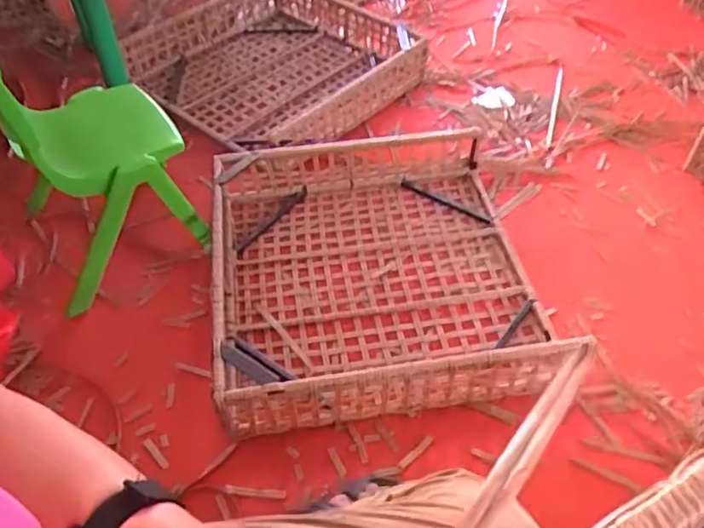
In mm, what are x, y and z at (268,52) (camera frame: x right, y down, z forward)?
(-216, -550, 1514)

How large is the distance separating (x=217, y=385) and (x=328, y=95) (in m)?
0.820

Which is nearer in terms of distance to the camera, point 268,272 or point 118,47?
point 268,272

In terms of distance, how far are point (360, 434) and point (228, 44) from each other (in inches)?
42.88

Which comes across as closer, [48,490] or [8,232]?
[48,490]

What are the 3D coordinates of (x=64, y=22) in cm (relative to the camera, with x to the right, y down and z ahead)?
(-81.0, -68.0, 164.1)

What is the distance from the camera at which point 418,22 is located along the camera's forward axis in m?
1.655

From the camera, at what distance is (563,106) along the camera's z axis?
4.839 feet

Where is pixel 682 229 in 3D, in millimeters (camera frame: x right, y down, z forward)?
(727, -76, 1283)

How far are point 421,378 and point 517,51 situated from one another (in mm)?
1094

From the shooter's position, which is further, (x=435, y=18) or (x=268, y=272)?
(x=435, y=18)

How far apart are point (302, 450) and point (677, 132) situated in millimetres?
1227

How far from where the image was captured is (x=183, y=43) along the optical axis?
1.523 m

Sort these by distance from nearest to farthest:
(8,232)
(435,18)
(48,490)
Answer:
(48,490), (8,232), (435,18)

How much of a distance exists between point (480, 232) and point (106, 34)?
3.292 feet

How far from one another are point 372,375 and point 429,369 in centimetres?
9.2

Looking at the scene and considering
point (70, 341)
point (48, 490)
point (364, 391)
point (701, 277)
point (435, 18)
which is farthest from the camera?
point (435, 18)

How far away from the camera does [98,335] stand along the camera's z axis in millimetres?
1089

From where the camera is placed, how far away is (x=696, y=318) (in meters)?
1.148

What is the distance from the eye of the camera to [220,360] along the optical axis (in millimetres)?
895

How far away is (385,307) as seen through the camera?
3.703 feet

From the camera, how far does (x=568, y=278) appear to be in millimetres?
1193

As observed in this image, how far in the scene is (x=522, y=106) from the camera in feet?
4.906
